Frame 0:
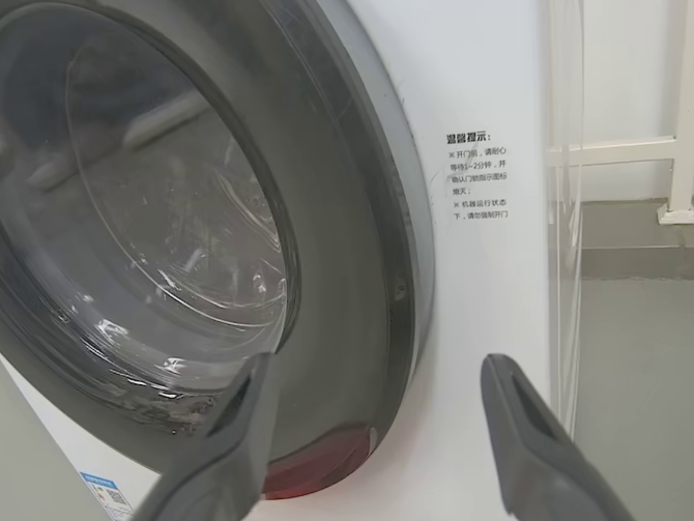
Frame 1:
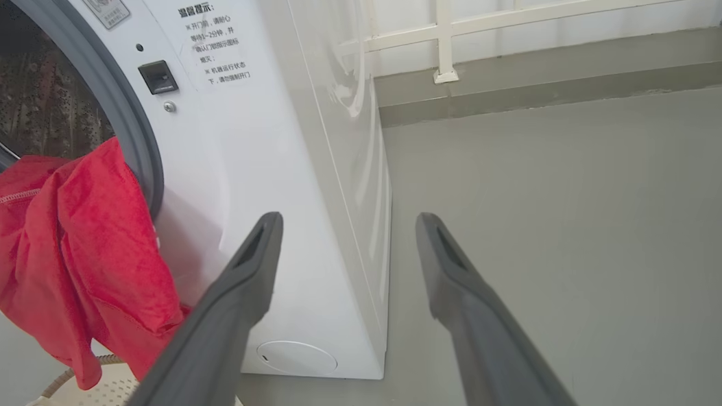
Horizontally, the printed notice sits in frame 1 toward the left.
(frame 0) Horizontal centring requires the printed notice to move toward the left.
